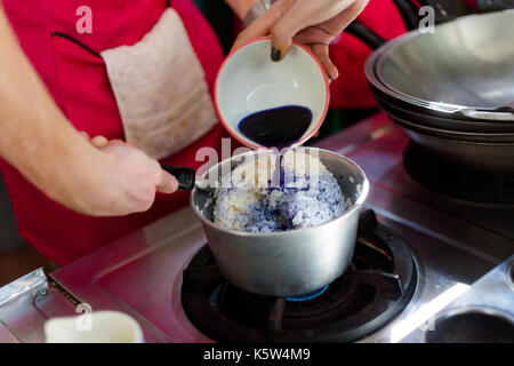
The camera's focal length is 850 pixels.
camera-to-red rim of bowl seen at (260, 146) minus camera-to-pot rim seen at (288, 231)?
Answer: 159 millimeters
Check which of the white bowl with red rim seen at (270, 86) and the gas burner seen at (316, 310) is farther from the camera.
Answer: The white bowl with red rim
From this vantage point, how far off is point (136, 289)?
Answer: 910 millimeters
What's the distance from my viewpoint to point (162, 239)?
Answer: 990 millimeters
The stainless steel pot seen at (292, 246) and the gas burner seen at (316, 310): distance?
Answer: 91 millimeters
